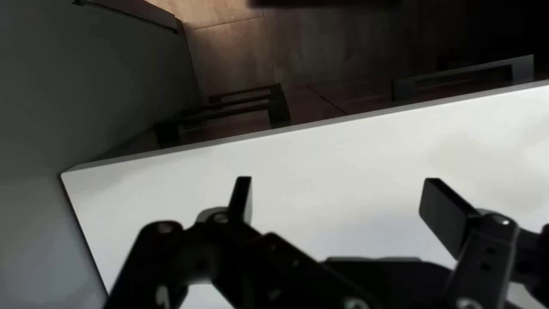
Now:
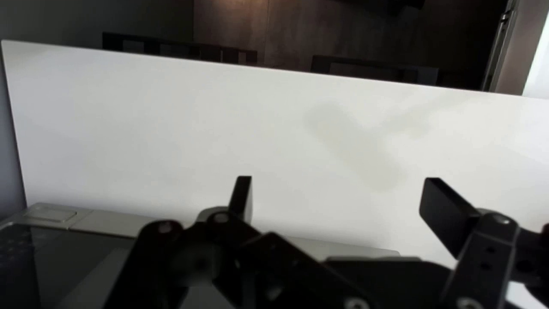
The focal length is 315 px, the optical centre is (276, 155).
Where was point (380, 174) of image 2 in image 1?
[527, 195]
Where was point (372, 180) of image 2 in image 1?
[519, 203]
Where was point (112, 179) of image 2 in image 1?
hidden
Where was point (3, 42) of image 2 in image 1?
[62, 175]
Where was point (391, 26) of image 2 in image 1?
[396, 17]
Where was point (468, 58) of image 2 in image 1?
[481, 26]
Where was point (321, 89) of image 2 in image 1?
[442, 122]
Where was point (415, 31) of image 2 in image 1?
[421, 15]
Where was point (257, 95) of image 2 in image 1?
[370, 149]
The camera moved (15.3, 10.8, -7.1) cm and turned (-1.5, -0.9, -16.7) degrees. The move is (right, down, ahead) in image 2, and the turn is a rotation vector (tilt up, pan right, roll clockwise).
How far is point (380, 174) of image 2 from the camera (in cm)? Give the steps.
Same point in image 1: (527, 195)
Lens distortion: small
With the camera's turn undone = (527, 195) rotated by (1.5, 0.9, 16.7) degrees = (512, 259)
Shift in x = 512 - 380 = 132 px
Pixels from centre = 512 - 276 = 236 px
Depth = (focal length * move right - pixels from centre * move ahead) / shift = (315 * 15.3 - 236 * (-7.1)) / 132 = (4819.5 - (-1675.6)) / 132 = 6495.1 / 132 = 49.2 cm
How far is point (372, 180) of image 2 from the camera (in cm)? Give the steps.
Same point in image 1: (519, 203)
Lens distortion: small
With the camera's turn undone = (519, 203) rotated by (1.5, 0.9, 16.7) degrees = (502, 264)
Shift in x = 502 - 372 = 130 px
Pixels from centre = 502 - 276 = 226 px
Depth = (focal length * move right - pixels from centre * move ahead) / shift = (315 * 15.3 - 226 * (-7.1)) / 130 = (4819.5 - (-1604.6)) / 130 = 6424.1 / 130 = 49.4 cm
